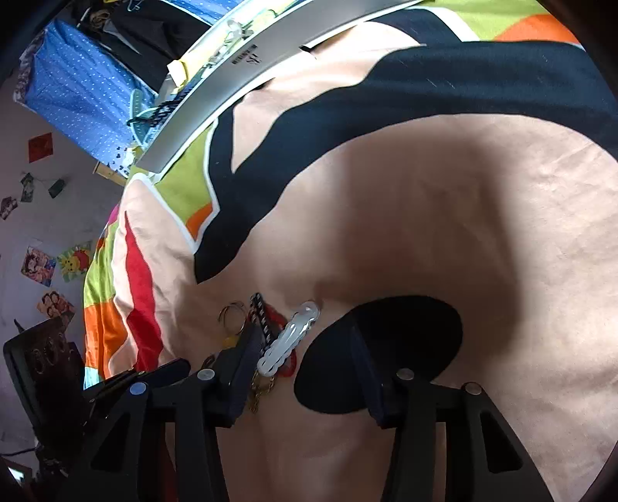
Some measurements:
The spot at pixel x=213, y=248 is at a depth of 0.20 m.
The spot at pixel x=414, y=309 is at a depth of 0.10 m.
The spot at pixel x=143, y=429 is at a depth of 0.05 m.
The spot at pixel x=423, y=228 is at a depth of 0.10 m.
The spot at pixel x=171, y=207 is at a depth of 0.22 m.
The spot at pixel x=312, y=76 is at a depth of 0.14 m.
